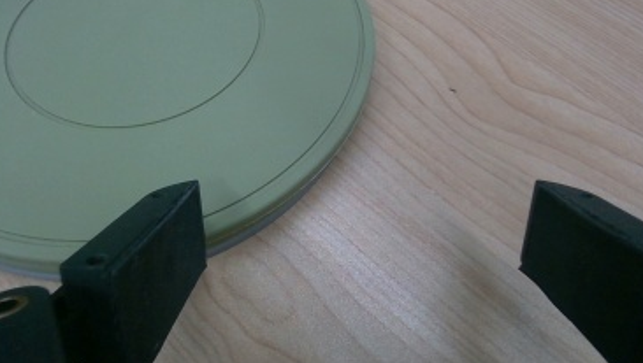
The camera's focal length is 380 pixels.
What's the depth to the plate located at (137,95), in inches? 5.0
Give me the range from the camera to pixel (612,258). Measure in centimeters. 6.5
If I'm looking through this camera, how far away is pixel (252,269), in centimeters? 11.3
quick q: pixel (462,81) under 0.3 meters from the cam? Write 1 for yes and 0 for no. 1
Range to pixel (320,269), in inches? 4.5
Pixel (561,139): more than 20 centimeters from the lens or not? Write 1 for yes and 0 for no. 0
